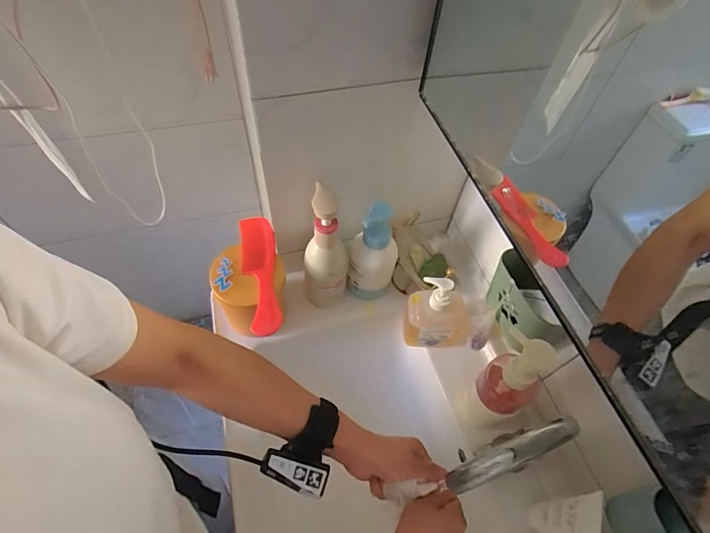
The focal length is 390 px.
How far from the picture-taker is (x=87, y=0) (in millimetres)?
593

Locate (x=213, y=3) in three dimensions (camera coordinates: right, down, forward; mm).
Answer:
(-256, -474, 708)

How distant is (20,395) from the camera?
208mm

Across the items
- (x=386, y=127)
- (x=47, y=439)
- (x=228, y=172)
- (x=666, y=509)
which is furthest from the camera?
(x=228, y=172)

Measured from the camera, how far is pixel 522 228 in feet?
2.136

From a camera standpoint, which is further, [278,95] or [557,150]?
[557,150]

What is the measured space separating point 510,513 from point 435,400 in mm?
229

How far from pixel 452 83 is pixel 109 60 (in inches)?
23.22

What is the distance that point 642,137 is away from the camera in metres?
1.256

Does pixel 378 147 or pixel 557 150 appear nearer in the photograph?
pixel 378 147

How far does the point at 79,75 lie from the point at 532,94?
2.554ft

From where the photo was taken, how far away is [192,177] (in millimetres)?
1029

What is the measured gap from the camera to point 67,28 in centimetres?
64.0

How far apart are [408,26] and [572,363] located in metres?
0.477

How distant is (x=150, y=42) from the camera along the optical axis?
2.361 feet

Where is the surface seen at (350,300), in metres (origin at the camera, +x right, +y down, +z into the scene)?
(-0.009, 0.063, 0.727)

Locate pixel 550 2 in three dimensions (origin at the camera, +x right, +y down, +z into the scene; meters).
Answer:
(0.224, -0.303, 0.450)

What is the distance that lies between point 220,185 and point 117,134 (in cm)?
27.7

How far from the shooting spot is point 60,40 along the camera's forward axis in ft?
2.170

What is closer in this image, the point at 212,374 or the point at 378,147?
the point at 212,374

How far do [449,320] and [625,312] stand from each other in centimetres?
23.0

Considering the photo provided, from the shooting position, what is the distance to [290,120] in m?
0.490

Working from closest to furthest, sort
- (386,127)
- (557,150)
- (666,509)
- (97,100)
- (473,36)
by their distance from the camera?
(666,509) → (473,36) → (386,127) → (97,100) → (557,150)
